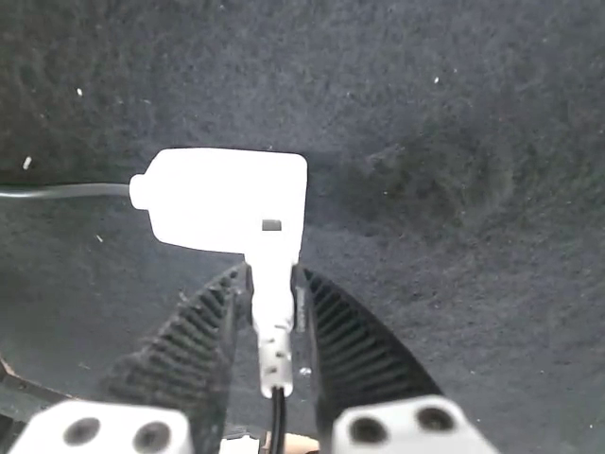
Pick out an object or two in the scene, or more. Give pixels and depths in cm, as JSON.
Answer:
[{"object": "white socket block", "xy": [228, 213], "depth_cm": 13.2}, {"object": "narrow white plug", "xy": [275, 326], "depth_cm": 12.1}]

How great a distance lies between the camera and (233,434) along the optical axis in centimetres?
25.2

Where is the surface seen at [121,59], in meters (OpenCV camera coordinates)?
(-0.049, -0.045, 0.120)

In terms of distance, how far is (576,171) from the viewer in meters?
0.135

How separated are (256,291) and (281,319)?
11 mm

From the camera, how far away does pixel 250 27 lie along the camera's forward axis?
113mm

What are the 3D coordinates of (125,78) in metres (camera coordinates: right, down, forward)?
(-0.049, -0.041, 0.124)

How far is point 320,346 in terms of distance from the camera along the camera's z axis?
97 mm

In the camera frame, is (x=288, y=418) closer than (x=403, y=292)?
No

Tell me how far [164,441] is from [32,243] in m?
0.127

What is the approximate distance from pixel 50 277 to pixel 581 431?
0.913 ft

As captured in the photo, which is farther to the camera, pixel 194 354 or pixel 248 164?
pixel 248 164

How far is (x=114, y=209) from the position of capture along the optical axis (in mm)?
155

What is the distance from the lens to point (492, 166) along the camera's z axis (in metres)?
0.135

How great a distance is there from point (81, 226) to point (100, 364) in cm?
9.3

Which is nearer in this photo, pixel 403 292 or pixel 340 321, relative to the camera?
pixel 340 321

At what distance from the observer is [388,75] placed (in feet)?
0.391

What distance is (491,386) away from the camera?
20.9 centimetres
